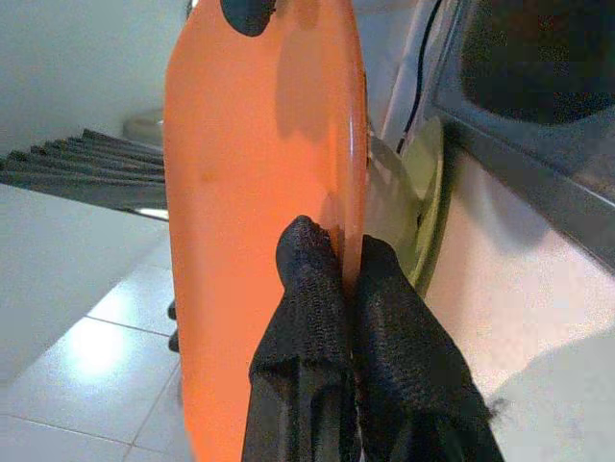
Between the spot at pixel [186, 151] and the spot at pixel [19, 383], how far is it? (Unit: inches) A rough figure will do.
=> 33 inches
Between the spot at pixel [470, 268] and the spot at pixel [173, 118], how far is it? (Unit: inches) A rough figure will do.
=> 8 inches
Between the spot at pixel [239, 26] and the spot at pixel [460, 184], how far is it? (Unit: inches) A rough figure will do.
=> 9 inches
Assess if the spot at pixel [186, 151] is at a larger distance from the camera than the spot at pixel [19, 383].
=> Nope
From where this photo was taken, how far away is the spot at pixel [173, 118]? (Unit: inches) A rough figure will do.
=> 9 inches
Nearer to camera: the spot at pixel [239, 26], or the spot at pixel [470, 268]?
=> The spot at pixel [239, 26]
